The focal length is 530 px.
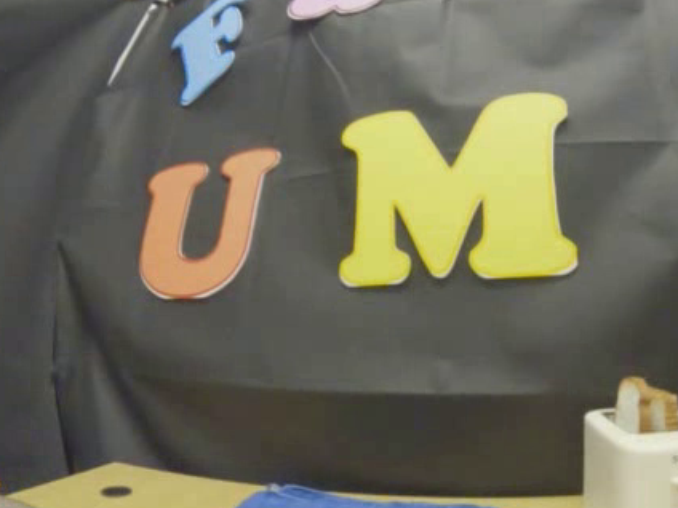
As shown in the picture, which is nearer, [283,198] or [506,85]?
[506,85]

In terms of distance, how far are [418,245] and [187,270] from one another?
44.0cm

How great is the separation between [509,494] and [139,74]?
53.64 inches

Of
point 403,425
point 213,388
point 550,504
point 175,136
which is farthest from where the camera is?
point 175,136

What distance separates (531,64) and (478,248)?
1.169 ft

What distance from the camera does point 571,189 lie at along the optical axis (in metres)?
0.644

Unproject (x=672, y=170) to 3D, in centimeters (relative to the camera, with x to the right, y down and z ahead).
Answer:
(42.8, -14.5, 56.9)

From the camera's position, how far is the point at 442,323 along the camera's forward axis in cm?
69.3

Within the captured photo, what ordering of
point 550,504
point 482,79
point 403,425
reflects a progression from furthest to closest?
1. point 482,79
2. point 403,425
3. point 550,504

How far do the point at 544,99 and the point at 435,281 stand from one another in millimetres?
353

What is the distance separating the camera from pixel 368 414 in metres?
0.708

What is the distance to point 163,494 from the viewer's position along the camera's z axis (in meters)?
0.729

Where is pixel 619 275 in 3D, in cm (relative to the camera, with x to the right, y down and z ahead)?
(35.6, 2.5, 58.3)

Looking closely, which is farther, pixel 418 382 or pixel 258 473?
pixel 258 473

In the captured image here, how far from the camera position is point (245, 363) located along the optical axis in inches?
32.15

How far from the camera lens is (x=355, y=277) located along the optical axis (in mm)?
778

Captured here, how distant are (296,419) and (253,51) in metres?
0.847

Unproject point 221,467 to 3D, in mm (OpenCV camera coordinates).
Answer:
(-232, 400, 817)

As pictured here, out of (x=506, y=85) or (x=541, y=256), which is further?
(x=506, y=85)

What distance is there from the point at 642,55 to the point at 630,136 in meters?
0.177

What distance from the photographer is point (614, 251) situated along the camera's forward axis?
0.594 meters

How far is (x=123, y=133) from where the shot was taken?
3.809ft

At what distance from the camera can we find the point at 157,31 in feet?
4.211
